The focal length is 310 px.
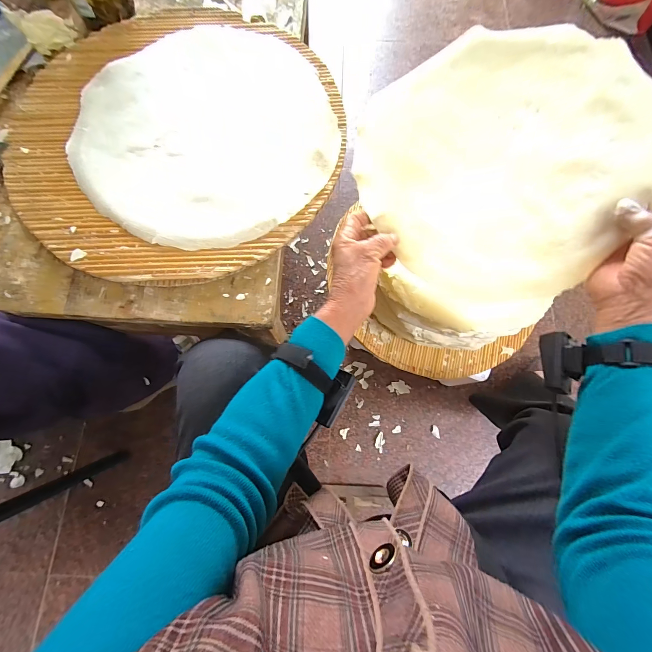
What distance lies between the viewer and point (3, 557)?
0.74 m

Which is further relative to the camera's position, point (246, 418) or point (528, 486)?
point (528, 486)

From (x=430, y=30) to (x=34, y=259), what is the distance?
157.0 cm

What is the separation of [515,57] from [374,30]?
1.15m

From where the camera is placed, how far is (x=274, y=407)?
30.7cm

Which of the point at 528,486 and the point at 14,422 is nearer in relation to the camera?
the point at 528,486

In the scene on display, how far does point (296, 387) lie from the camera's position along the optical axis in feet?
1.03

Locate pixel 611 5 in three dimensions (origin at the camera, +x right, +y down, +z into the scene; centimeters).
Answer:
(111.6, -125.3, 121.5)

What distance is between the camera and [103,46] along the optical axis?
467mm

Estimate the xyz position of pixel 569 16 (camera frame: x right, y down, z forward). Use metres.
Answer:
(1.017, -1.295, 1.300)

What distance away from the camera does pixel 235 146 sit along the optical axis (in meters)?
0.43

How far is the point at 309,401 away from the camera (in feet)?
1.05

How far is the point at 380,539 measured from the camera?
258mm

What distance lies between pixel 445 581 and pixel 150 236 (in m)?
0.44

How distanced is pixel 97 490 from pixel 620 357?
1058 mm

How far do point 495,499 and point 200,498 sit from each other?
14.43 inches

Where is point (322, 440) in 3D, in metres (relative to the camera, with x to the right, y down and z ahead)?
(-0.008, 0.299, 0.816)

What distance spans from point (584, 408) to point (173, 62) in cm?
70.2

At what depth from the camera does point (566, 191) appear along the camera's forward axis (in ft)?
1.19

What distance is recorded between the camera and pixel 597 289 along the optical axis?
355 mm

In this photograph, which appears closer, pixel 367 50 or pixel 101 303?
pixel 101 303

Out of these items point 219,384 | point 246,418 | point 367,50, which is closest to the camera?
point 246,418

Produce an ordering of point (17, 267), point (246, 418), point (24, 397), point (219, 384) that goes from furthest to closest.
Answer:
point (24, 397), point (17, 267), point (219, 384), point (246, 418)
